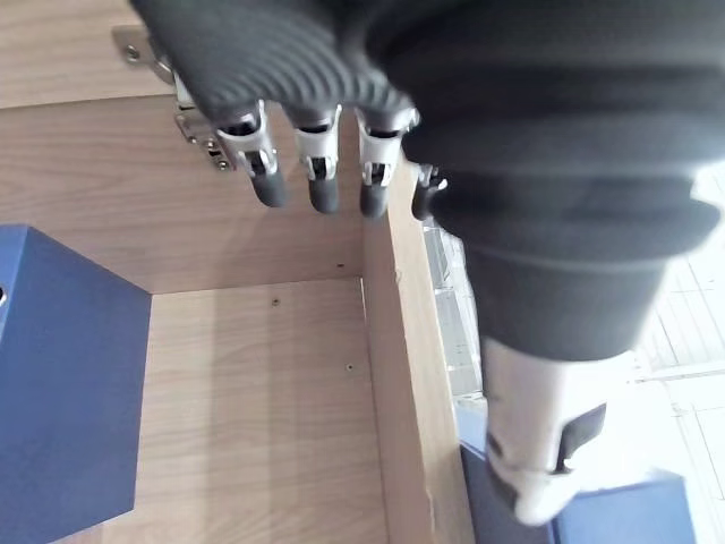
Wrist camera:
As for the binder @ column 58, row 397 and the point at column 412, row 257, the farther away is the binder @ column 58, row 397.
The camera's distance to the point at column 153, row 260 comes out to 0.383 m.
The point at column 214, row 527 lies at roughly 0.396 m from the camera.
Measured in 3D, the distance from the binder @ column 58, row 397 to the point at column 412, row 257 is 0.388 m.
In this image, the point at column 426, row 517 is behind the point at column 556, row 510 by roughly 0.040 m.
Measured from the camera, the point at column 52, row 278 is 0.338 m away.
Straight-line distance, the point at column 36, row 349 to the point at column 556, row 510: 0.425 m.
